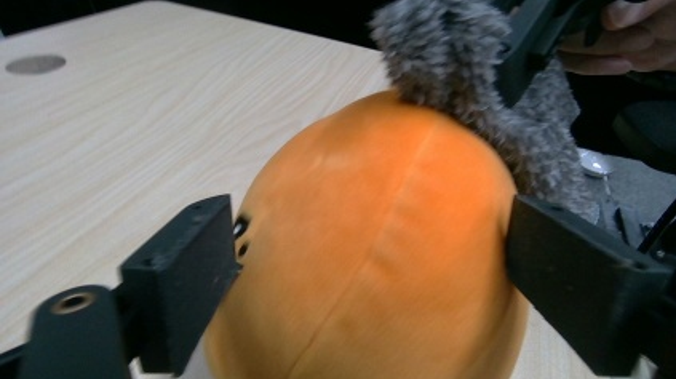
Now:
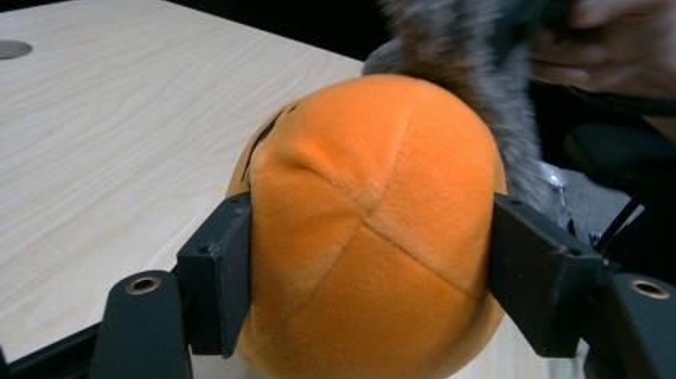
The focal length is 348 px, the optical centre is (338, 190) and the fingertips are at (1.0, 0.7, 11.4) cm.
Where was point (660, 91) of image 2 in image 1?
out of view
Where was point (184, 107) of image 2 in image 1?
[209, 108]
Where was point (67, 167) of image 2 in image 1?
[98, 172]
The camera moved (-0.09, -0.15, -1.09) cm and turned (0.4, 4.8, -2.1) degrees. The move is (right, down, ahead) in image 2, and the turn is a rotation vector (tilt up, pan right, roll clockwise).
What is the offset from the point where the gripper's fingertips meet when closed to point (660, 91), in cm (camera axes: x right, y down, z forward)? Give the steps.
In image 1: out of view, so can't triangulate
Estimated depth ≈ 22.2 cm
Right of the camera ≈ 20.7 cm
Down from the camera ≈ -6.4 cm
From the fingertips = (right, down, depth) − fingertips = (20.7, -6.4, 22.2) − (1.0, 0.7, 11.4) = (19.7, -7.1, 10.8) cm
Between the fingers? no
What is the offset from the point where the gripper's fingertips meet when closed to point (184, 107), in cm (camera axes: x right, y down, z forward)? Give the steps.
In image 1: (209, 108)
Lens distortion: small
Corrected for the turn = (209, 108) rotated by (-0.4, -4.8, 2.1) degrees = (178, 102)
Shift in x = 178 − 184 = -6 px, too small to triangulate
Estimated depth ≈ 31.6 cm
Right of the camera = (x − centre x) × depth ÷ focal length = (184 − 338) × 31.6 ÷ 348 = -14.0 cm
Down from the camera = (y − centre y) × depth ÷ focal length = (107 − 190) × 31.6 ÷ 348 = -7.5 cm
From the fingertips = (right, down, depth) − fingertips = (-14.0, -7.5, 31.6) − (1.0, 0.7, 11.4) = (-15.0, -8.2, 20.2) cm
Between the fingers? no
